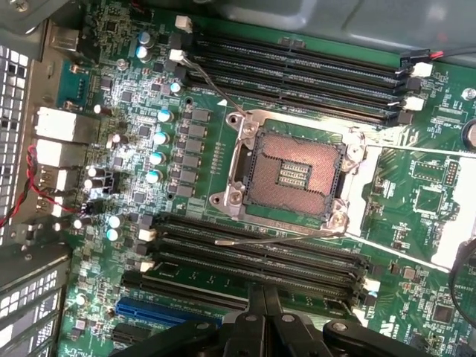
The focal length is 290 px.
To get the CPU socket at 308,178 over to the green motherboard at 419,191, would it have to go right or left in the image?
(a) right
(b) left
(a)
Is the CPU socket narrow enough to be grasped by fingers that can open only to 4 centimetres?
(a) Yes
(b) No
(b)
